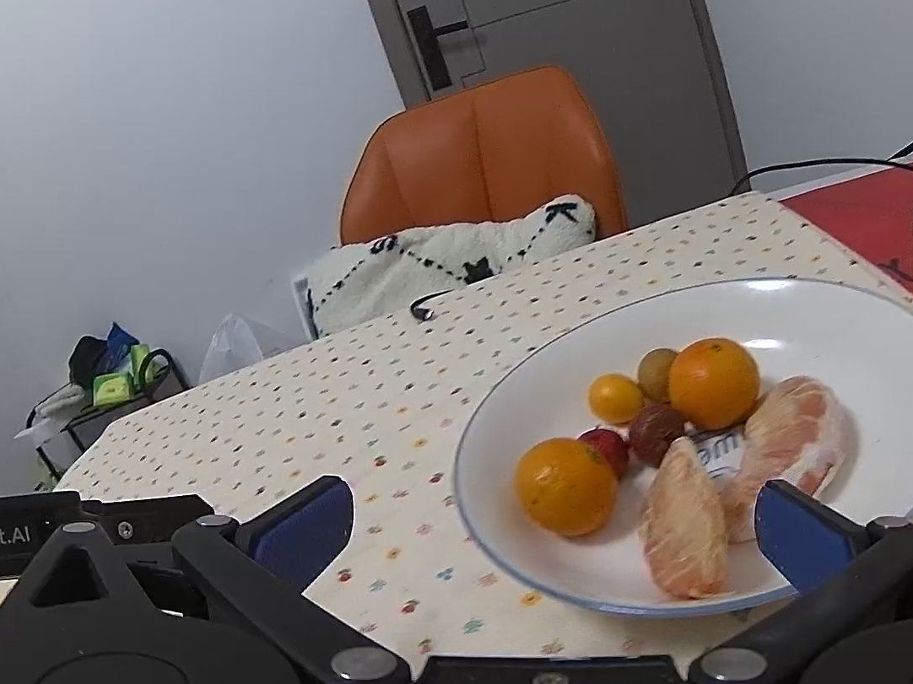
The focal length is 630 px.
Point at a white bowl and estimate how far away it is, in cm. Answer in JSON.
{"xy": [872, 351], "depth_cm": 24.7}
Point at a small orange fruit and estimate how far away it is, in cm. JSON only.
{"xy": [563, 481], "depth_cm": 22.4}
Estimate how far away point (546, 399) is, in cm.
30.1
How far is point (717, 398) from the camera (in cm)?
25.6
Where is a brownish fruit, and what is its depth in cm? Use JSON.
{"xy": [656, 428], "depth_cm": 25.3}
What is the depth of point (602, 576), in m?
0.211
